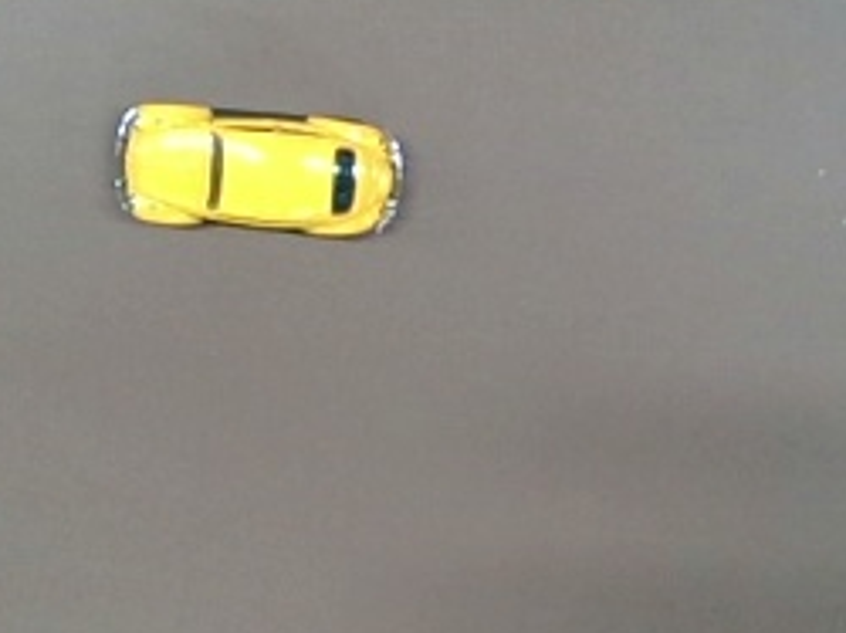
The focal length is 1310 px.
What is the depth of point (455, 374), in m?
0.553
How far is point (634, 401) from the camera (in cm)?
55.8
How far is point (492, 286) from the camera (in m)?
0.547
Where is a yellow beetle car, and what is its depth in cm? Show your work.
Location: (194, 167)
Endpoints: (115, 160), (402, 179)
Size in the image = √((402 - 115)² + (179 - 160)²) = 288 px
Physical size ≈ 11.3 cm
Depth = focal length × physical size / size in the image = 1310 × 11.3 / 288 = 51.4 cm
